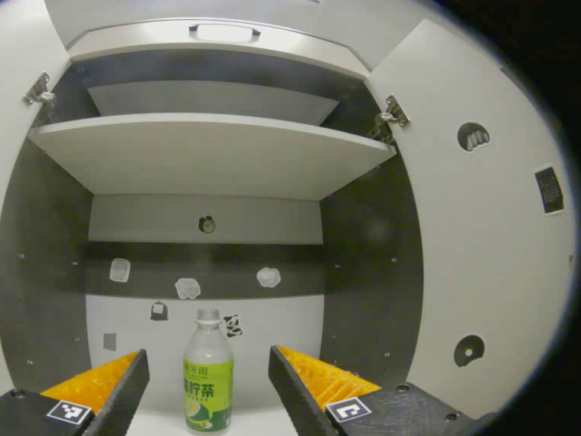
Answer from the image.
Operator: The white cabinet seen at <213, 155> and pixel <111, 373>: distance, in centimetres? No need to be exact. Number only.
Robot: 30
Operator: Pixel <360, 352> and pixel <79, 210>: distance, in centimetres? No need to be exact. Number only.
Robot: 55
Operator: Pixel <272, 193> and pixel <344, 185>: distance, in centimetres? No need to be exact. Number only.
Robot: 14
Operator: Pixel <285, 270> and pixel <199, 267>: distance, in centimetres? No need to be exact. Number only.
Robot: 16
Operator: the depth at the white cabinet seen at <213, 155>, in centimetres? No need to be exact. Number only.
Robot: 31
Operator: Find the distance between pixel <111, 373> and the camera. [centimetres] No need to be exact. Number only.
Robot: 8
